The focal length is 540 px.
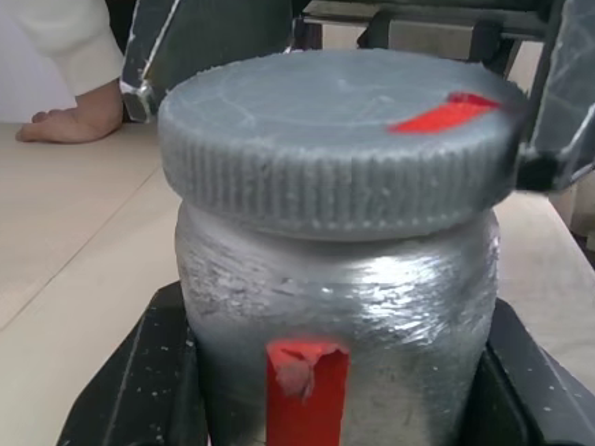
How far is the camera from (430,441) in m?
0.070

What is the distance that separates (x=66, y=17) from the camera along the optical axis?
60.4cm

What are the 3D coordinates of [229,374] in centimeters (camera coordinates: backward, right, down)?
(-6.8, -0.9, 1.9)

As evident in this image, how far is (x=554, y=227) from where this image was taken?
0.417 metres

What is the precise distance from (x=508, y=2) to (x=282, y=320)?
0.076 metres

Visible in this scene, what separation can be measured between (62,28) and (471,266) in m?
0.653

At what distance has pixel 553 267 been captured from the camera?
37.0 cm

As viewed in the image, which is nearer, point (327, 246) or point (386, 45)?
point (327, 246)

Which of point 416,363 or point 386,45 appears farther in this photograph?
point 386,45

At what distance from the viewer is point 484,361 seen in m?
0.071

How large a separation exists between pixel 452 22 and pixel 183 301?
74 millimetres

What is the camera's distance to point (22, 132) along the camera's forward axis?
2.196 feet

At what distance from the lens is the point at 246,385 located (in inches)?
2.62

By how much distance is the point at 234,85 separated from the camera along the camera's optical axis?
0.226 feet

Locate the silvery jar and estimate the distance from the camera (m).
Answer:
[331,297], 0.058 m

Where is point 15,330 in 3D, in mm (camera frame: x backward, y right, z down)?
(-335, -183, 70)
